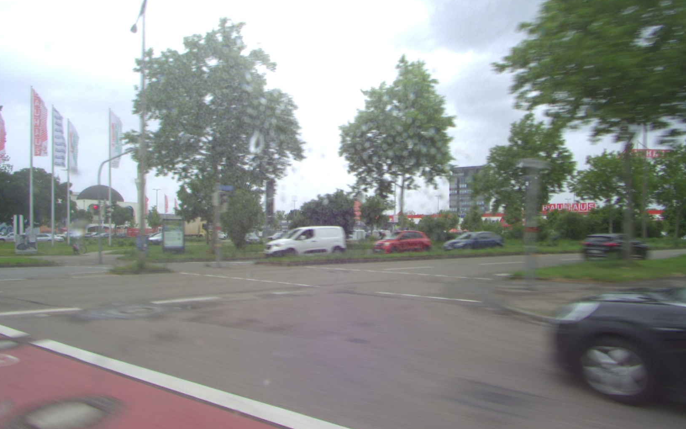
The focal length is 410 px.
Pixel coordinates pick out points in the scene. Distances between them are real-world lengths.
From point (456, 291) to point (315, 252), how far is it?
987 centimetres

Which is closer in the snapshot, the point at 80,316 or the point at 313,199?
the point at 80,316

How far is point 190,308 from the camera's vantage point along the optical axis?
8.31 meters

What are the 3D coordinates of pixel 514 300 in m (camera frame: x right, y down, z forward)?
(4.07, 1.97, 9.90)

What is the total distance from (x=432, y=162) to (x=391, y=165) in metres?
2.96

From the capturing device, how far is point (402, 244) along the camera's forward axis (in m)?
24.4

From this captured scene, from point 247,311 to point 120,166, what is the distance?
3415 cm

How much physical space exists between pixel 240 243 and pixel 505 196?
24.2 metres

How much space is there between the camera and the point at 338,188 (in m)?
48.8

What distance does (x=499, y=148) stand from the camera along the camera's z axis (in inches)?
1690

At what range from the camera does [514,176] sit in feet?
130

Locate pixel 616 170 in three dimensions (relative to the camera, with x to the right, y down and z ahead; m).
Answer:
(29.28, -4.51, 45.72)

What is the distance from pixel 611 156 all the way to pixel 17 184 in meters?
65.9

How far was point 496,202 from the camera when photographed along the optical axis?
40.0m

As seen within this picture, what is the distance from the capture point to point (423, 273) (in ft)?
51.5

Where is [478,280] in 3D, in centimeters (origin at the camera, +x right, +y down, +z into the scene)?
(448, 212, 1374)

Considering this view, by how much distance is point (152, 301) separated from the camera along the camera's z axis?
30.4 ft

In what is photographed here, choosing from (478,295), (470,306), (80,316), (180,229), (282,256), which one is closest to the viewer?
(80,316)

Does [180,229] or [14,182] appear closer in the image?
[180,229]

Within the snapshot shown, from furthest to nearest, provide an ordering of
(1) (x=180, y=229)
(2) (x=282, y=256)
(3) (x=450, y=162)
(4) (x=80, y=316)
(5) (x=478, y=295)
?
1. (3) (x=450, y=162)
2. (1) (x=180, y=229)
3. (2) (x=282, y=256)
4. (5) (x=478, y=295)
5. (4) (x=80, y=316)

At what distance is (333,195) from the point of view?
40522 millimetres

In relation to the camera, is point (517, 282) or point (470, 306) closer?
point (470, 306)

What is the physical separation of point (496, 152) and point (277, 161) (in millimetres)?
23006
